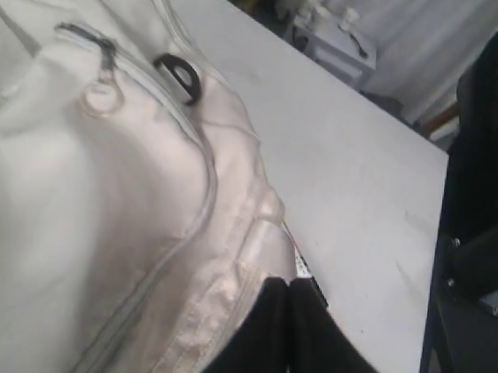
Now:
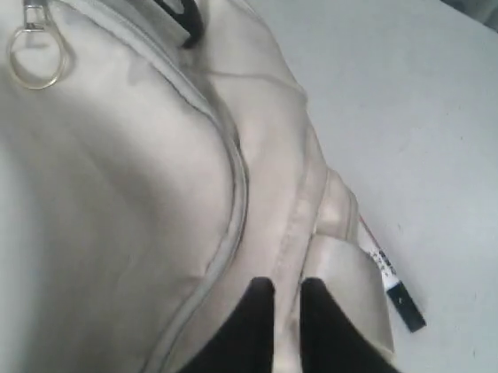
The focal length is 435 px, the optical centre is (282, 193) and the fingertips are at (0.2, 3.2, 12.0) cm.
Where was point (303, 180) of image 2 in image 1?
[252, 187]
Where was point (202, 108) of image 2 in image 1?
[195, 140]
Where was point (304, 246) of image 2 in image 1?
[248, 224]
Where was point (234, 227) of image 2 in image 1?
[205, 211]
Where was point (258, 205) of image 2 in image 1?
[222, 201]
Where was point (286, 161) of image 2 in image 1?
[243, 176]
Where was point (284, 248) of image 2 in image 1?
[235, 224]
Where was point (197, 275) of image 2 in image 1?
[178, 236]
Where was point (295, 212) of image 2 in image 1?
[245, 204]
